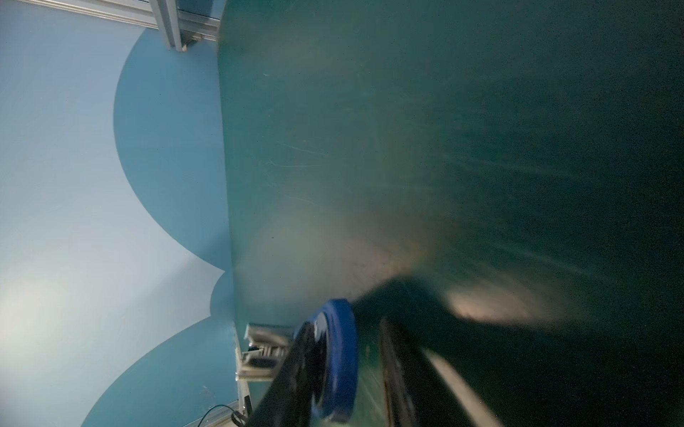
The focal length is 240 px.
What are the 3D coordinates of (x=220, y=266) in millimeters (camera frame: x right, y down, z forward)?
(-343, 181, 664)

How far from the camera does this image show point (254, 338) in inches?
5.29

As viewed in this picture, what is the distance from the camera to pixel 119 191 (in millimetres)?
518

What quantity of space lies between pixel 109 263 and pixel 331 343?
2.298 ft

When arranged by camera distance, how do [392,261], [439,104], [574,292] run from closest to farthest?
[574,292] < [439,104] < [392,261]

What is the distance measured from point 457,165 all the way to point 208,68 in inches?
25.33

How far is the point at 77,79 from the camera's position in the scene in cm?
44.9

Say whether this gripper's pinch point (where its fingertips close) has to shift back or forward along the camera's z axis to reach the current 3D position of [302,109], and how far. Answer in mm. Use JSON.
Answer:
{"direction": "forward", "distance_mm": 54}

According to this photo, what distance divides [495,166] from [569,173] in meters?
0.013

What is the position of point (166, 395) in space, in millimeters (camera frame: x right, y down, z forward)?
(-500, 525, 675)

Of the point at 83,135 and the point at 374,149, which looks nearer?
the point at 374,149

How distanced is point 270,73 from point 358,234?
16.2 centimetres

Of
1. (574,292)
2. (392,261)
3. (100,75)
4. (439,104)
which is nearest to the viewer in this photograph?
(574,292)

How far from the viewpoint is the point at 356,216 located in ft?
0.349

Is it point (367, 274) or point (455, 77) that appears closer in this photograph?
point (455, 77)

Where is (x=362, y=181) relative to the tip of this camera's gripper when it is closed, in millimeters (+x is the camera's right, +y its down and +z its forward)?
(9, -57, 7)

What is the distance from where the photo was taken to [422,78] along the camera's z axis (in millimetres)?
70

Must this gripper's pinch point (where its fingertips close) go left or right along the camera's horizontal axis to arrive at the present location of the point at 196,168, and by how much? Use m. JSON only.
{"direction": "left", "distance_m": 0.356}

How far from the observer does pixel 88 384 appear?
0.575 metres

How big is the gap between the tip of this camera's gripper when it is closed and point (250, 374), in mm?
66

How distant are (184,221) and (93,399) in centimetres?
46.3

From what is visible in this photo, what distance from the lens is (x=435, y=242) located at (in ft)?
0.234

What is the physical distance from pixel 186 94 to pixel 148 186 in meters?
0.214

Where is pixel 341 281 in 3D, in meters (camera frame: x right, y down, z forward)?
(-0.001, 0.041, 0.123)

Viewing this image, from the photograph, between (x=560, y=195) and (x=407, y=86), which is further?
(x=407, y=86)

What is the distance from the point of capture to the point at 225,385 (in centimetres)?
76.3

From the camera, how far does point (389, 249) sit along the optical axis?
0.089m
